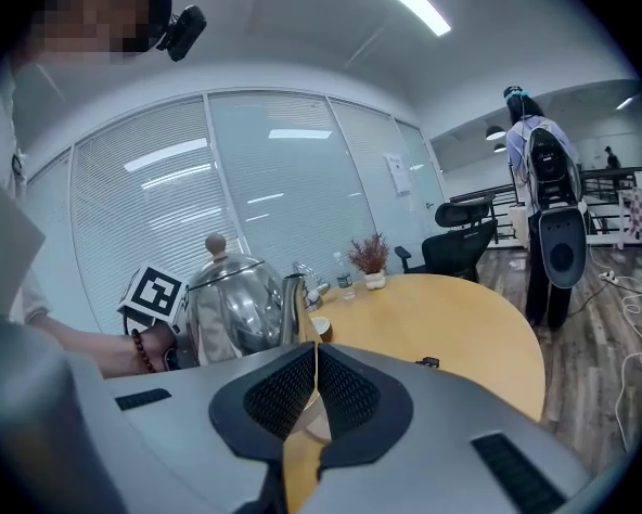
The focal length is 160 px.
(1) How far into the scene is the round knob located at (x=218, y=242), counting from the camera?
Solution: 0.6 feet
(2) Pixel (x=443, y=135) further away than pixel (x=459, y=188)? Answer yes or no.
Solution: no
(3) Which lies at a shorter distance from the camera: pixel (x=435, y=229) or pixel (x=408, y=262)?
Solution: pixel (x=408, y=262)
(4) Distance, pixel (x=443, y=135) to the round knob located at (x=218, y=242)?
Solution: 12.0 feet
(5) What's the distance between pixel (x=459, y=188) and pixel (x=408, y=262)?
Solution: 8.7 feet
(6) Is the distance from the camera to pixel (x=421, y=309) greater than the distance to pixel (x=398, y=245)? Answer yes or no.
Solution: no
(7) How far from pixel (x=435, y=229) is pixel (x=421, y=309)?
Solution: 7.1 feet
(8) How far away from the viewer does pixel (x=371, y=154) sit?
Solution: 4.9 feet
